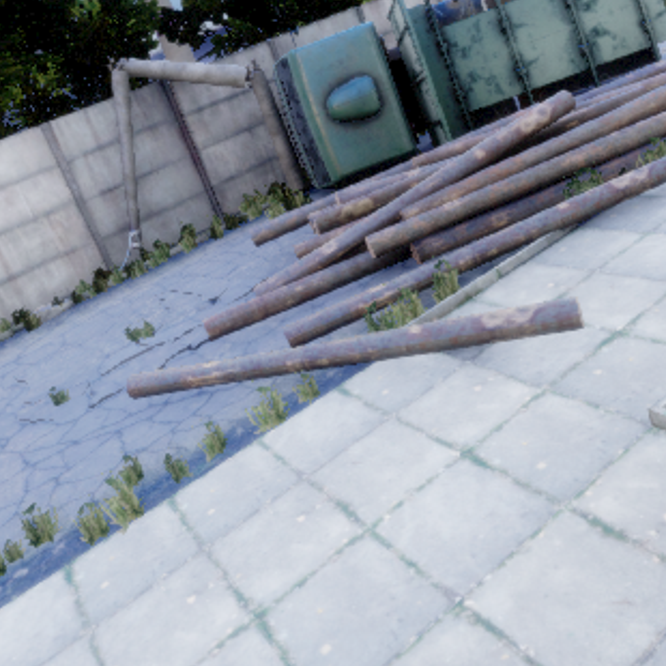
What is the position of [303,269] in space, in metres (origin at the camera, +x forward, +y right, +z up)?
(10.02, -0.44, 0.98)

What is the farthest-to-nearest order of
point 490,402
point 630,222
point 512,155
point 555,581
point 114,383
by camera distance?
point 512,155 → point 114,383 → point 630,222 → point 490,402 → point 555,581

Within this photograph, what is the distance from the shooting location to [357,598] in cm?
493

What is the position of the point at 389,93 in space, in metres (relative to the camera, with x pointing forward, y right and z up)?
(13.11, 1.12, 4.80)

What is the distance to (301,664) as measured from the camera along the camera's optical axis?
15.2 feet

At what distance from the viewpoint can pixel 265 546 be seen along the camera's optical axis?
224 inches

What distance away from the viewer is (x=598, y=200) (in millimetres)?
8714

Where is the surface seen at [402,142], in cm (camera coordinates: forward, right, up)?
(1334, 138, 384)

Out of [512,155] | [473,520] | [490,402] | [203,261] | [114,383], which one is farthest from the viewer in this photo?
[203,261]

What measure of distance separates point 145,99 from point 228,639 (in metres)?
13.1

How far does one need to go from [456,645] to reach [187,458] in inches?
145

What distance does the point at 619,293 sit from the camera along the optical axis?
282 inches

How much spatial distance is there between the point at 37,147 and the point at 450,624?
1348cm

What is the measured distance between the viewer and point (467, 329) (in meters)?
7.08

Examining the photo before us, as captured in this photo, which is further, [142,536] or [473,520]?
[142,536]

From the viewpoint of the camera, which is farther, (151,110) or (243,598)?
(151,110)

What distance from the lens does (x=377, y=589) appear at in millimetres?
4933

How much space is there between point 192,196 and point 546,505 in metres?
13.0

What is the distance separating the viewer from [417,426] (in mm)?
6378

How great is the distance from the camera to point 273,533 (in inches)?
228

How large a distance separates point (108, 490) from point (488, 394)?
12.8 ft

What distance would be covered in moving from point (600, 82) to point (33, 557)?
14.5 meters

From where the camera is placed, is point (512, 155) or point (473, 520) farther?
point (512, 155)
